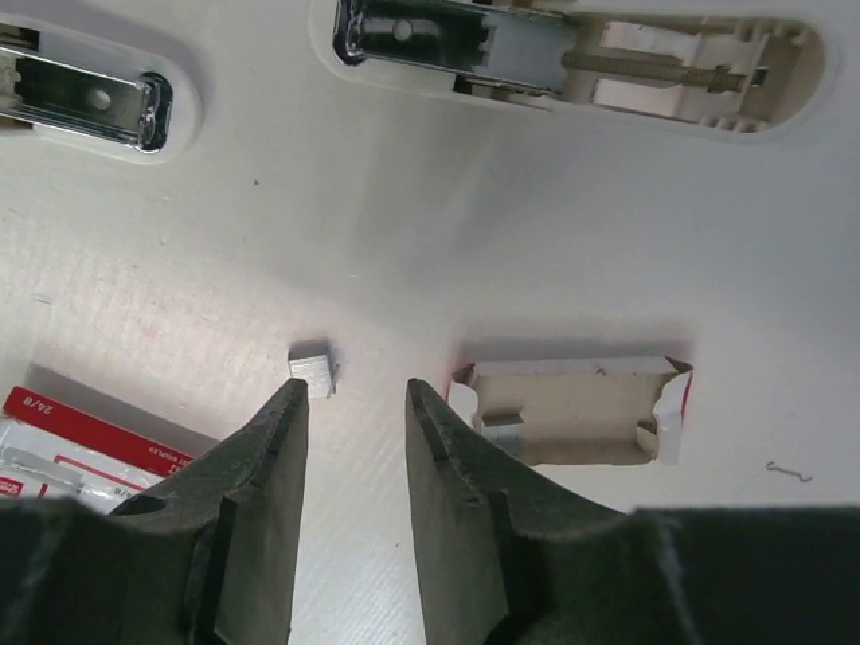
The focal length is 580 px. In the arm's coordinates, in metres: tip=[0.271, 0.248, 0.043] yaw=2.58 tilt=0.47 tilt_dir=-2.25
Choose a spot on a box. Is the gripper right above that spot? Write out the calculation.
Box: pixel (58, 453)
Spot straight below the gripper: (349, 333)
Error right in the picture: about -0.088 m
Error up in the picture: about -0.029 m
Picture right, in the arm's axes = (cos(yaw), sin(yaw)) = (cos(2.58), sin(2.58)) = (-0.846, 0.533)
Picture up, in the arm's axes = (-sin(yaw), cos(yaw)) = (-0.533, -0.846)
Move = error right * picture right + error up * picture up = -0.088 * (-0.846, 0.533) + (-0.029) * (-0.533, -0.846) = (0.090, -0.022) m
New position = tip + move = (0.271, 0.248) + (0.090, -0.022) = (0.361, 0.226) m
Distance to move = sqrt(0.090^2 + (-0.022)^2) = 0.093 m
Lined up (within 0.02 m)? 0.093 >= 0.02, so no
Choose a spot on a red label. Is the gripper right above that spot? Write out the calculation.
Red label: pixel (35, 409)
Spot straight below the gripper: (349, 333)
Error right in the picture: about -0.094 m
Error up in the picture: about -0.016 m
Picture right, in the arm's axes = (cos(yaw), sin(yaw)) = (cos(2.58), sin(2.58)) = (-0.846, 0.533)
Picture up, in the arm's axes = (-sin(yaw), cos(yaw)) = (-0.533, -0.846)
Move = error right * picture right + error up * picture up = -0.094 * (-0.846, 0.533) + (-0.016) * (-0.533, -0.846) = (0.088, -0.037) m
New position = tip + move = (0.271, 0.248) + (0.088, -0.037) = (0.359, 0.211) m
Distance to move = sqrt(0.088^2 + (-0.037)^2) = 0.095 m
Lined up (within 0.02 m)? 0.095 >= 0.02, so no
